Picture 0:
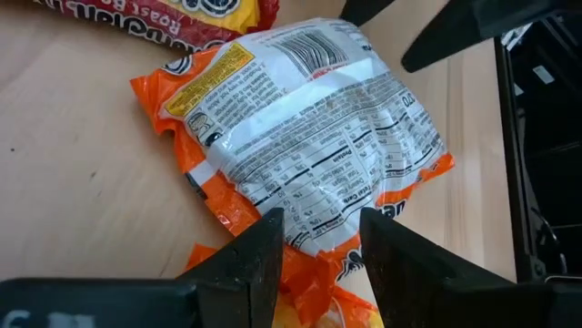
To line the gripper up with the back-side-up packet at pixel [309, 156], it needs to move 0.4 centimetres left.
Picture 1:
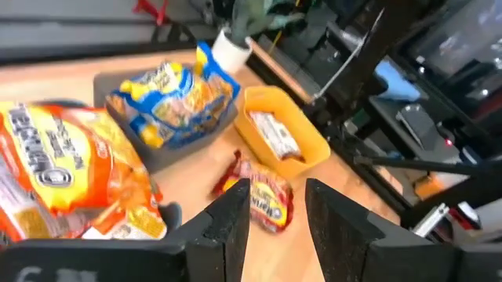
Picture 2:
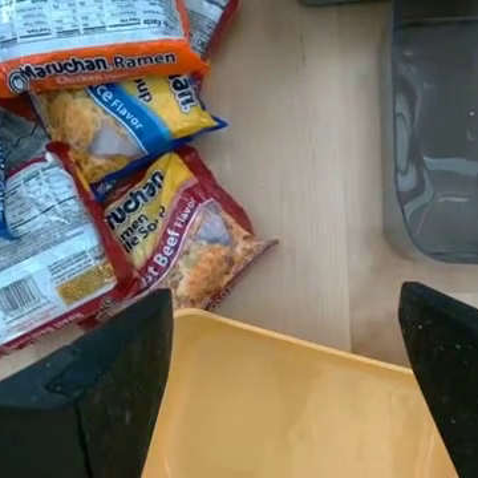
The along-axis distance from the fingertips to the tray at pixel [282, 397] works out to 14.2 centimetres.
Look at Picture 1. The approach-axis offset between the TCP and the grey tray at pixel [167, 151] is 22.8 centimetres.
